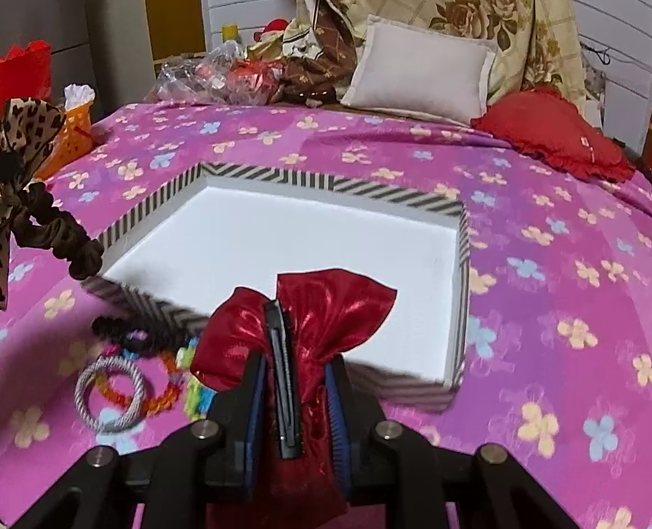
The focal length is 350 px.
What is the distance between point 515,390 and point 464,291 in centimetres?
8.3

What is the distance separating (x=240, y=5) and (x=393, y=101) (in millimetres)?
782

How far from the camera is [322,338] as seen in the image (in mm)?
116

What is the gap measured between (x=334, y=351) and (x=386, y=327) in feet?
0.47

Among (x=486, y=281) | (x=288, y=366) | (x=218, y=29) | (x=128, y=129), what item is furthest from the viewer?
(x=218, y=29)

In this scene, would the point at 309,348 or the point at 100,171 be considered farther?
the point at 100,171

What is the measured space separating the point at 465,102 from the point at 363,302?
90.2cm

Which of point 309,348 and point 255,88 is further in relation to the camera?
point 255,88

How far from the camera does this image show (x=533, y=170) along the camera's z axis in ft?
1.74

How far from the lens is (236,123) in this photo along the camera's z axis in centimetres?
66.3

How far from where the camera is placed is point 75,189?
1.518 feet

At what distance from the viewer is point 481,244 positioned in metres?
0.34

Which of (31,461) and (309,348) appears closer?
(309,348)

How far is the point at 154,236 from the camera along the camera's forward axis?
344 mm

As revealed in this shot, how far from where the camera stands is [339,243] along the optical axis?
335 mm

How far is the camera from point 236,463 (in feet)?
0.22

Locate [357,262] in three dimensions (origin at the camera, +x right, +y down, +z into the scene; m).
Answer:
(0.028, -0.002, 0.313)

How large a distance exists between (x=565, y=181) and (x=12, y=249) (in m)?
0.90

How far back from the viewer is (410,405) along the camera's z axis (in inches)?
7.78

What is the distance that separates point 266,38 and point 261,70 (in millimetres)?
188

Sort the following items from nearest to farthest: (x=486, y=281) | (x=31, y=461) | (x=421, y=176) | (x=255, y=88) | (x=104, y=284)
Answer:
(x=31, y=461)
(x=104, y=284)
(x=486, y=281)
(x=421, y=176)
(x=255, y=88)

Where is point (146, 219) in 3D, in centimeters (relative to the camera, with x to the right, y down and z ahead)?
(-19.7, -5.1, 34.2)

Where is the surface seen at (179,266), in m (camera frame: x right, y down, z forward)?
(-0.137, 0.001, 0.304)
